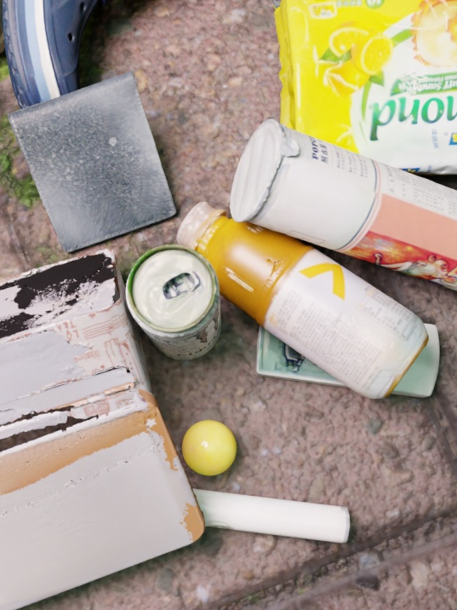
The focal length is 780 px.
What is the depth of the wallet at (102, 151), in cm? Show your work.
Edge pixels: (71, 92), (121, 236)
Physical size ~ 11.5 cm
Size in the image = sqrt((121 - 71)**2 + (236 - 92)**2) = 152 px
Depth = focal length * physical size / size in the image = 780 * 11.5 / 152 = 59.0 cm
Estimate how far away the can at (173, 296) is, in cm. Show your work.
Edge pixels: (173, 244), (173, 359)
Physical size ~ 7.9 cm
Size in the image = 359 - 244 = 115 px
Depth = focal length * physical size / size in the image = 780 * 7.9 / 115 = 53.6 cm
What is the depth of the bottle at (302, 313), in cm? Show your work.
Edge pixels: (183, 218), (410, 369)
Physical size ~ 19.4 cm
Size in the image = sqrt((410 - 183)**2 + (369 - 218)**2) = 273 px
Depth = focal length * physical size / size in the image = 780 * 19.4 / 273 = 55.4 cm
